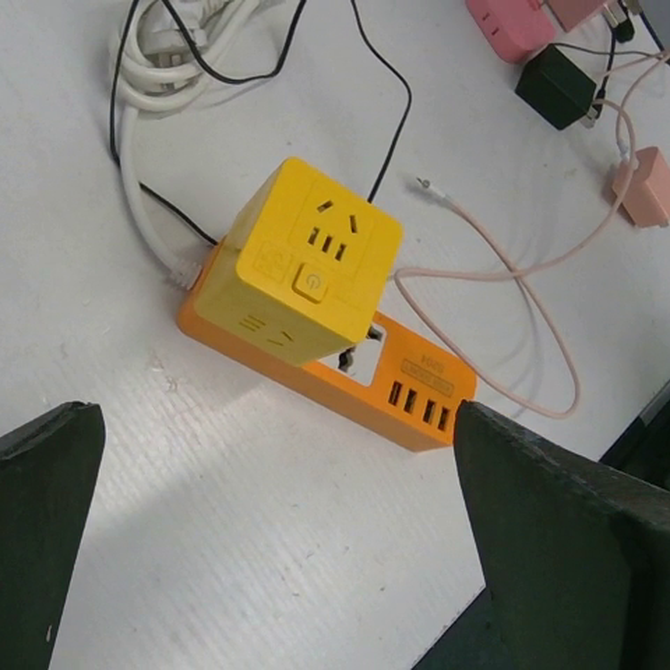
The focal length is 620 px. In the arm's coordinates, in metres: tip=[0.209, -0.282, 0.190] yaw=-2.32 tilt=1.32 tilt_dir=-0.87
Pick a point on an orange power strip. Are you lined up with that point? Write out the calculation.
Orange power strip: at (387, 388)
Spot straight below the gripper: (136, 499)
Offset right in the image ≈ 0.107 m
Offset up in the image ≈ 0.055 m
Image right, in the arm's axes = (cos(yaw), sin(yaw)) = (cos(-2.32), sin(-2.32)) = (-0.681, -0.732)
Image up, in the arm's axes = (-sin(yaw), cos(yaw)) = (0.732, -0.681)
Move = offset right × image right + offset up × image up = 0.107 × (-0.681, -0.732) + 0.055 × (0.732, -0.681) = (-0.033, -0.116) m
New position = tip + move = (0.209, -0.282) + (-0.033, -0.116) = (0.176, -0.398) m
Length of the move = √((-0.033)² + (-0.116)²) = 0.121 m
Lined up (within 0.02 m)? 0.121 ≥ 0.02, so no
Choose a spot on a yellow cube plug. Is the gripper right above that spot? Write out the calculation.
Yellow cube plug: at (310, 261)
Spot straight below the gripper: (136, 499)
Offset right in the image ≈ 0.033 m
Offset up in the image ≈ 0.075 m
Image right, in the arm's axes = (cos(yaw), sin(yaw)) = (cos(-2.32), sin(-2.32)) = (-0.681, -0.732)
Image up, in the arm's axes = (-sin(yaw), cos(yaw)) = (0.732, -0.681)
Move = offset right × image right + offset up × image up = 0.033 × (-0.681, -0.732) + 0.075 × (0.732, -0.681) = (0.032, -0.075) m
New position = tip + move = (0.209, -0.282) + (0.032, -0.075) = (0.241, -0.357) m
Length of the move = √(0.032² + (-0.075)²) = 0.082 m
Lined up (within 0.02 m)? 0.082 ≥ 0.02, so no
